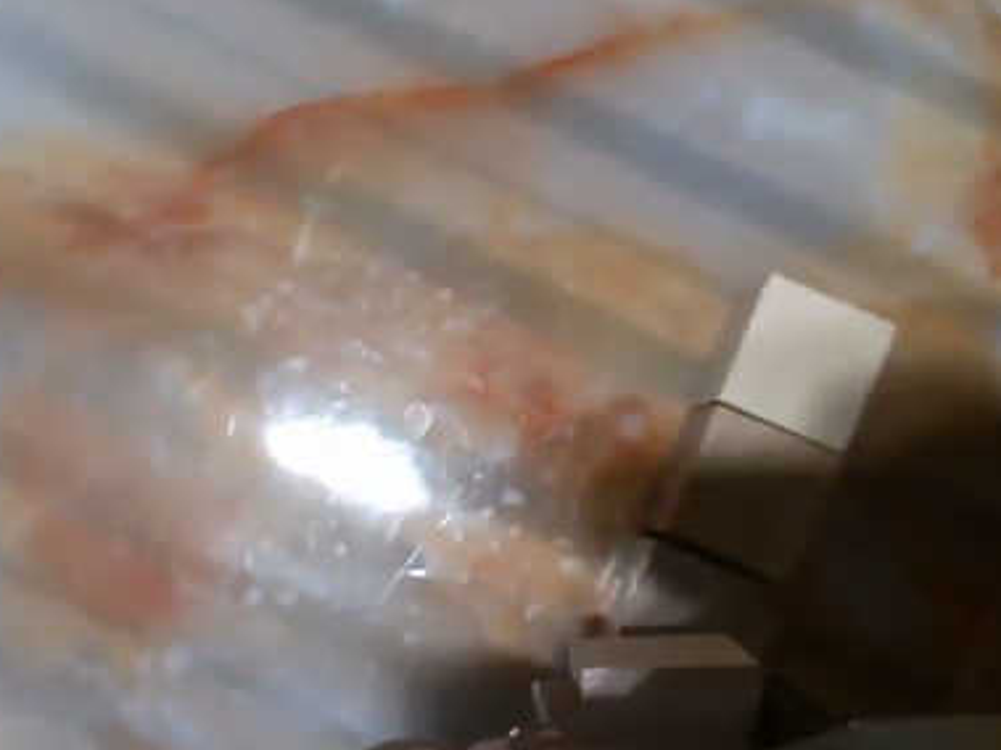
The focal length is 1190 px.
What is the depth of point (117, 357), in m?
0.285
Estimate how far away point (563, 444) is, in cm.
28.4
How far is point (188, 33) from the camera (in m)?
0.288
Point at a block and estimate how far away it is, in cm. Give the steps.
Location: (812, 344)
Endpoints: (740, 333), (868, 390)
Apparent size = √((868 - 740)² + (390 - 333)²) = 140 px
Physical size ≈ 2.9 cm
Distance from the camera = focal length · physical size / apparent size = 1190 · 2.9 / 140 = 24.6 cm
